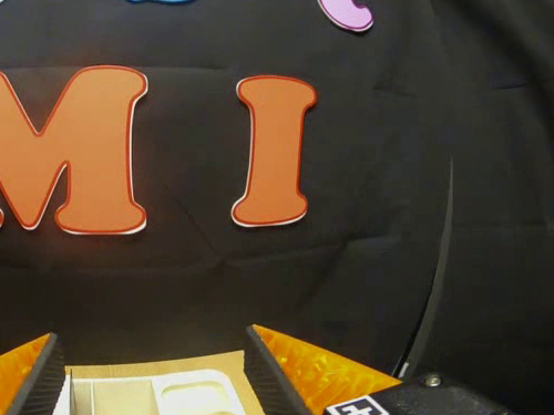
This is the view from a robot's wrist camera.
Report the point-to-point distance between the point at [236, 53] and the point at [61, 53].
[A] 0.298 m
[B] 0.148 m

A

Compare the depth of the point at [98, 74] and the point at [365, 199]. Which is farther?
[A] the point at [98, 74]
[B] the point at [365, 199]

B

I'd like the distance from the camera to the point at [236, 53].
[A] 1.124 m
[B] 2.224 m
[C] 0.568 m

C

Given the point at [307, 400] and the point at [61, 53], return the one closer to the camera.
[A] the point at [61, 53]
[B] the point at [307, 400]

B

I'd like the distance from the camera to the point at [359, 50].
[A] 1.287 m
[B] 0.719 m

B

distance from camera to the point at [94, 388]?
[A] 0.200 m
[B] 0.365 m

B

